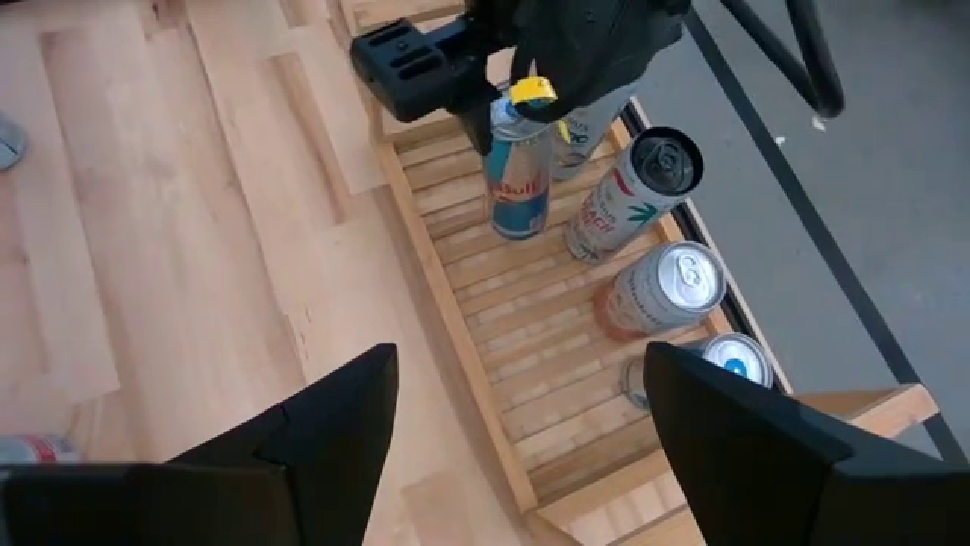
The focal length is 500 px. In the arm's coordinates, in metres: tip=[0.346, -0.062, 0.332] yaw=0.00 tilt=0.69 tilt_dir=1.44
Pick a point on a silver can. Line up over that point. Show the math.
Silver can: pixel (661, 294)
Going straight down, the gripper lands at: (448, 423)
Offset right in the picture ≈ 0.147 m
Offset up in the picture ≈ 0.085 m
Picture right, in the arm's axes = (cos(yaw), sin(yaw)) = (cos(0.00), sin(0.00)) = (1.000, 0.000)
Picture up, in the arm's axes = (-sin(yaw), cos(yaw)) = (0.000, 1.000)
Move = offset right * picture right + offset up * picture up = 0.147 * (1.000, 0.000) + 0.085 * (0.000, 1.000) = (0.147, 0.085) m
Target = tip + move = (0.346, -0.062) + (0.147, 0.085) = (0.493, 0.023) m
Distance to move = sqrt(0.147^2 + 0.085^2) = 0.170 m
Lined up before the move (within 0.02 m)? 0.170 >= 0.02, so no
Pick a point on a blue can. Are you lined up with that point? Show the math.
Blue can: pixel (517, 169)
Going straight down, the gripper lands at: (448, 423)
Offset right in the picture ≈ 0.037 m
Offset up in the picture ≈ 0.164 m
Picture right, in the arm's axes = (cos(yaw), sin(yaw)) = (cos(0.00), sin(0.00)) = (1.000, 0.000)
Picture up, in the arm's axes = (-sin(yaw), cos(yaw)) = (0.000, 1.000)
Move = offset right * picture right + offset up * picture up = 0.037 * (1.000, 0.000) + 0.164 * (0.000, 1.000) = (0.037, 0.164) m
Target = tip + move = (0.346, -0.062) + (0.037, 0.164) = (0.383, 0.102) m
Distance to move = sqrt(0.037^2 + 0.164^2) = 0.168 m
Lined up (within 0.02 m)? 0.168 >= 0.02, so no
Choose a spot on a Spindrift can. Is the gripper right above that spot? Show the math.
Spindrift can: pixel (644, 187)
Going straight down, the gripper lands at: (448, 423)
Offset right in the picture ≈ 0.125 m
Offset up in the picture ≈ 0.152 m
Picture right, in the arm's axes = (cos(yaw), sin(yaw)) = (cos(0.00), sin(0.00)) = (1.000, 0.000)
Picture up, in the arm's axes = (-sin(yaw), cos(yaw)) = (0.000, 1.000)
Move = offset right * picture right + offset up * picture up = 0.125 * (1.000, 0.000) + 0.152 * (0.000, 1.000) = (0.125, 0.152) m
Target = tip + move = (0.346, -0.062) + (0.125, 0.152) = (0.471, 0.090) m
Distance to move = sqrt(0.125^2 + 0.152^2) = 0.197 m
Lined up (within 0.02 m)? 0.197 >= 0.02, so no
